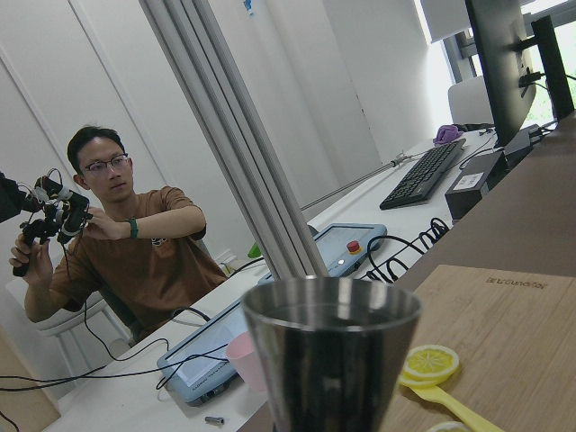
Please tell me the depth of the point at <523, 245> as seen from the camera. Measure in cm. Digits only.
60.1

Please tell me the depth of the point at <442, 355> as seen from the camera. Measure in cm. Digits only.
43.7

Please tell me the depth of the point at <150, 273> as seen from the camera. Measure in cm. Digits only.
147.2

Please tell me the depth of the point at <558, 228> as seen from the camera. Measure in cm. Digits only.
60.1

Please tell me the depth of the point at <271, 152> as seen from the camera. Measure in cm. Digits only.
49.2

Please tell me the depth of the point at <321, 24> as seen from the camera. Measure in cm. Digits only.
229.4

